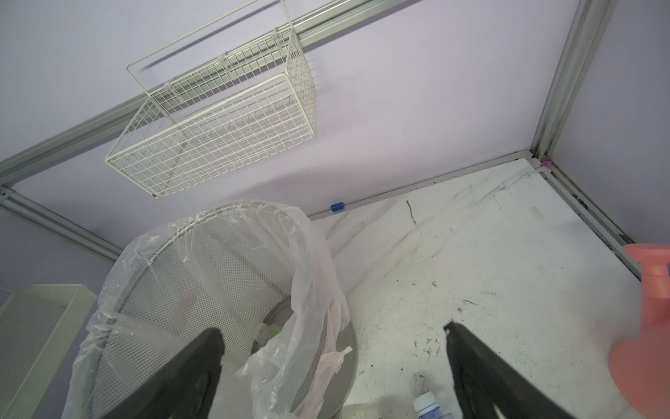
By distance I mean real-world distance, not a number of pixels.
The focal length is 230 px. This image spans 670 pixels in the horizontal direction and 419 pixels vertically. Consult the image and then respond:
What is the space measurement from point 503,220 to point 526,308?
0.524ft

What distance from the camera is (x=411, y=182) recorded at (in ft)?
2.036

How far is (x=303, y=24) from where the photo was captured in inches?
13.60

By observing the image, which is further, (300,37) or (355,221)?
(355,221)

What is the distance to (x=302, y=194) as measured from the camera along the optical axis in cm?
62.0

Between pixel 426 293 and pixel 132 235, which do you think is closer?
pixel 426 293

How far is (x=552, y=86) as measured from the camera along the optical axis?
0.459 m

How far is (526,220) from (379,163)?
12.23 inches

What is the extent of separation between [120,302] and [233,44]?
1.219 feet

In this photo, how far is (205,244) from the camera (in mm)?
361

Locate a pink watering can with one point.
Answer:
(645, 326)

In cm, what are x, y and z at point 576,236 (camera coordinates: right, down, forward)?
(43.5, 5.5, 41.6)

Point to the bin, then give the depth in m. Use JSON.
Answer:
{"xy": [217, 272], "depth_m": 0.392}

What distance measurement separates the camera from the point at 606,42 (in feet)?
1.231

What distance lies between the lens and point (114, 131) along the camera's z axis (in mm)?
436

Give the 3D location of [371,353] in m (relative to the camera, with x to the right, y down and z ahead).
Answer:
(0.072, 0.249, 0.416)

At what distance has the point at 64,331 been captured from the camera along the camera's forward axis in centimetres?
47.2

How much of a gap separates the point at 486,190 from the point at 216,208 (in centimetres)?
54.4

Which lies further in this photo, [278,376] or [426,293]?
[426,293]
